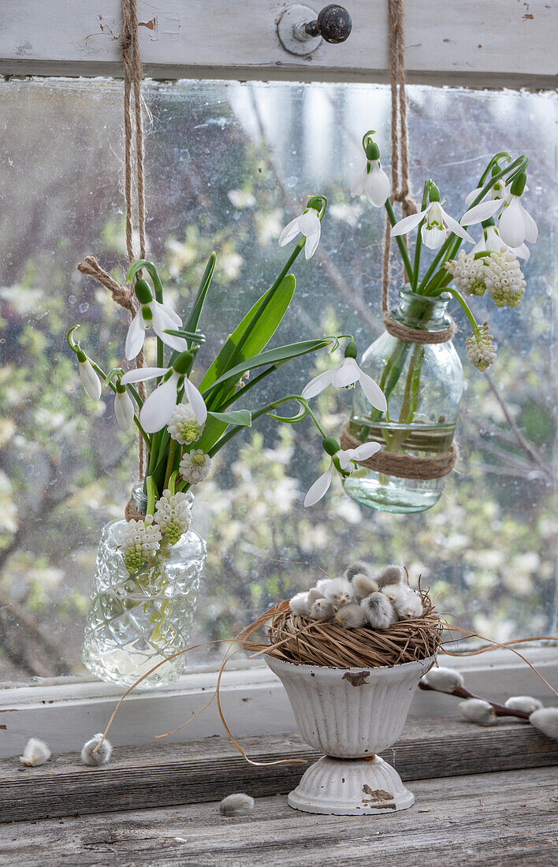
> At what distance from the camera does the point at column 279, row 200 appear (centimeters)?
Approximately 66.1 centimeters
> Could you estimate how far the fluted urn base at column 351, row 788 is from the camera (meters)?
Approximately 0.553 meters
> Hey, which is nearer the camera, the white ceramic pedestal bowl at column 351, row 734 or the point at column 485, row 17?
The white ceramic pedestal bowl at column 351, row 734
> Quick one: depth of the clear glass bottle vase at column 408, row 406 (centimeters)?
Approximately 60.6 centimeters
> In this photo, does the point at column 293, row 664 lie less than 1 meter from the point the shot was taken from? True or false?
True
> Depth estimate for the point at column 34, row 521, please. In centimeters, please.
Approximately 63.4 centimeters
